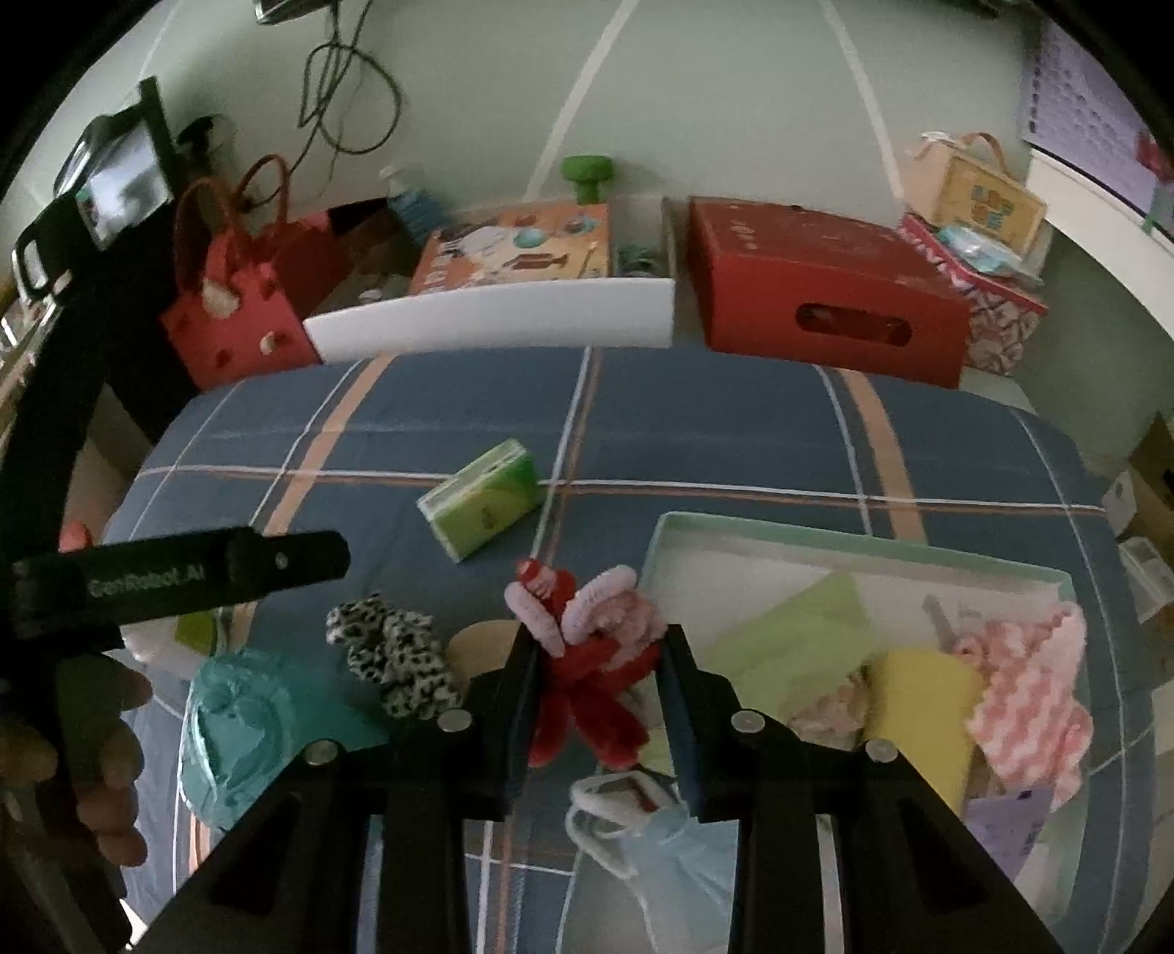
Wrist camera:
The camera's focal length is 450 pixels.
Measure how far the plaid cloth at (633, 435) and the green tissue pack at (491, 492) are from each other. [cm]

11.5 centimeters

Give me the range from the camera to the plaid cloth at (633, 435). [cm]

30.5 centimeters

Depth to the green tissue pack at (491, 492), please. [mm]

236 millimeters

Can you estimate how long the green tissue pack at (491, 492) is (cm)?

6.6 centimeters

